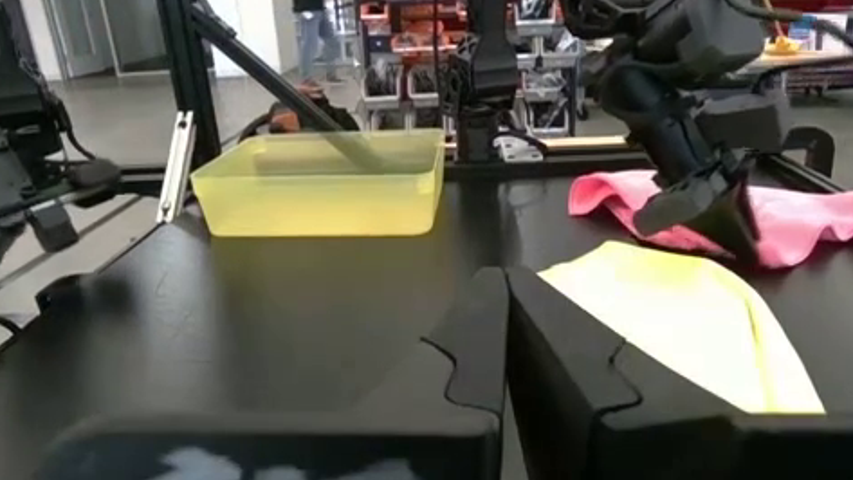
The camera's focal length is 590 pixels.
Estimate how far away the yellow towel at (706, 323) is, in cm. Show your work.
Real span ≈ 18.8 cm
Endpoints: (588, 253), (814, 388)
Span in pixels = √((814 − 588)² + (388 − 253)²) = 263 px
Depth = focal length × real span ÷ span in pixels = 590 × 18.8 ÷ 263 = 42.2 cm
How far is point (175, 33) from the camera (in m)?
0.689
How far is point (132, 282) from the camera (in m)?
0.519
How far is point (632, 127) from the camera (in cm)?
48.8
